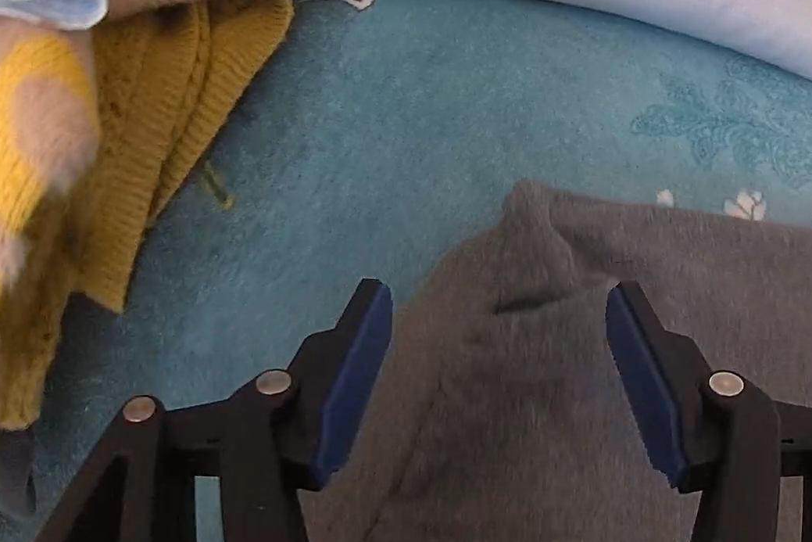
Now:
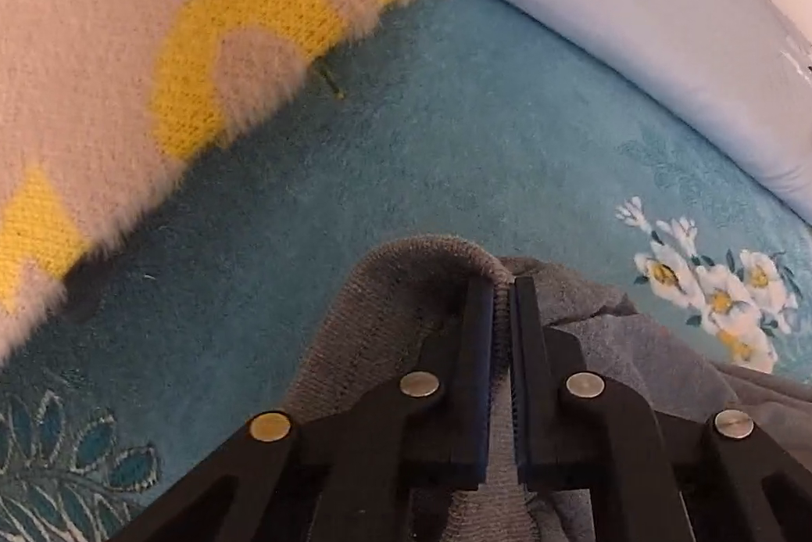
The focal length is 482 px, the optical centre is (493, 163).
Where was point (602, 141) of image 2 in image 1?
[603, 127]
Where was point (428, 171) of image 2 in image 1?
[339, 268]
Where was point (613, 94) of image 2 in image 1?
[615, 49]
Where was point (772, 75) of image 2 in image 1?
out of view
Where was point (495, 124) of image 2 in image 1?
[433, 165]
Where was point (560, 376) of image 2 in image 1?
on the gripper
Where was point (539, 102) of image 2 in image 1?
[499, 106]
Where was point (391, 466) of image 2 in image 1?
on the gripper
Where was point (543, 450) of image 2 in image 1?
on the gripper
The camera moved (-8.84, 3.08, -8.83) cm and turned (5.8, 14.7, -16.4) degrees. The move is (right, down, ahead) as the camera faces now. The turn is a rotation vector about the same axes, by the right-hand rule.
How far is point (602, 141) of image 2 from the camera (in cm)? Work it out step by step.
Same point in image 1: (603, 127)
Lens distortion: small
Corrected for the turn = (603, 127) rotated by (-5.8, -14.7, 16.4) degrees = (478, 190)
Parallax in x = 478 - 602 = -124 px
Pixels from centre = 478 - 493 = -15 px
Depth = (focal length · move right - pixels from centre · move ahead) / parallax = (482 · (-8.84) - (-15) · (-8.83)) / (-124) = (-4260.88 - 132.45) / (-124) = -4393.33 / (-124) = 35.4 cm
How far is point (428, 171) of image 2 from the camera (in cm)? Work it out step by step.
Same point in image 1: (339, 268)
Lens distortion: too large to triangulate
Estimated depth ≈ 25.2 cm
